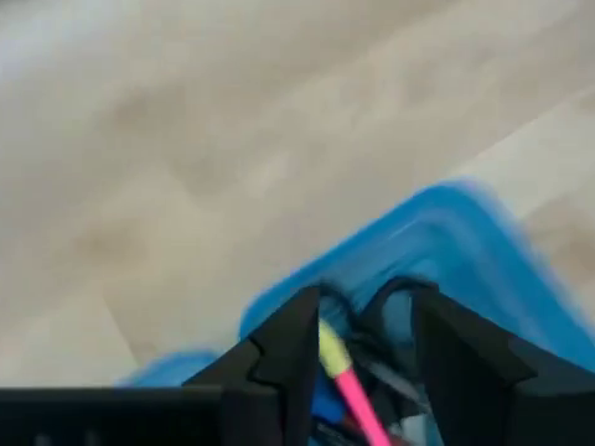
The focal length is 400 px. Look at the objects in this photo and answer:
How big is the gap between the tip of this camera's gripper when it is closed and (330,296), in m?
0.092

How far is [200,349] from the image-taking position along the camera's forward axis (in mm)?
206

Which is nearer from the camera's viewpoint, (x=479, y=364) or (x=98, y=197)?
(x=479, y=364)

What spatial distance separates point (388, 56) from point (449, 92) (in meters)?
0.043

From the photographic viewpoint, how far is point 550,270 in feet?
0.692

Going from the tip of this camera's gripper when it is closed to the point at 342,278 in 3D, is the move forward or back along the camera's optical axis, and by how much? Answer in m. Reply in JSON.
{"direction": "forward", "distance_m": 0.096}

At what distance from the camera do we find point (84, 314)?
21.3 cm

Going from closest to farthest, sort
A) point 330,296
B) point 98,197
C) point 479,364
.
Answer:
point 479,364
point 330,296
point 98,197

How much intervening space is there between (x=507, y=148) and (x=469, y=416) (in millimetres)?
200

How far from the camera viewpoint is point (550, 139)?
0.752 feet

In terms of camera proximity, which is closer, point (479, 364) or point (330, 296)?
point (479, 364)

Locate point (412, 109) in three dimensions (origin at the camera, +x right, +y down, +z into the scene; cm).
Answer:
(6.9, -6.8, 23.6)

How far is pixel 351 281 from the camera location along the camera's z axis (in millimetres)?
204

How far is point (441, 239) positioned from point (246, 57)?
158mm

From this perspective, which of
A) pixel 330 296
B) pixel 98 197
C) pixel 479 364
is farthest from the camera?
pixel 98 197

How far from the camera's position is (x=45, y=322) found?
21.2 cm

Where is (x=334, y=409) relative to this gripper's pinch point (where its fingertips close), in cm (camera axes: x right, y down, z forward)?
(-0.1, 6.4, 7.0)

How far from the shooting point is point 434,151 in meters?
0.229

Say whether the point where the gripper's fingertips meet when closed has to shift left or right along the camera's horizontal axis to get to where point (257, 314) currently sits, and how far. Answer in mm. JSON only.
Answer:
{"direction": "left", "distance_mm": 37}

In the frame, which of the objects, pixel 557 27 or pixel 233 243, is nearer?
pixel 233 243

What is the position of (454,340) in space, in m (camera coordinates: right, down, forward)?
(0.030, 0.023, 0.075)

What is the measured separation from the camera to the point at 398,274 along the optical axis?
0.208 m

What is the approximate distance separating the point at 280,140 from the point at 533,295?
6.41 inches

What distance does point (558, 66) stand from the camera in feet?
0.790

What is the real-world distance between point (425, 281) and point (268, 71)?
0.502ft

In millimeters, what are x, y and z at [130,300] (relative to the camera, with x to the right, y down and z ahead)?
(-86, 40, 214)
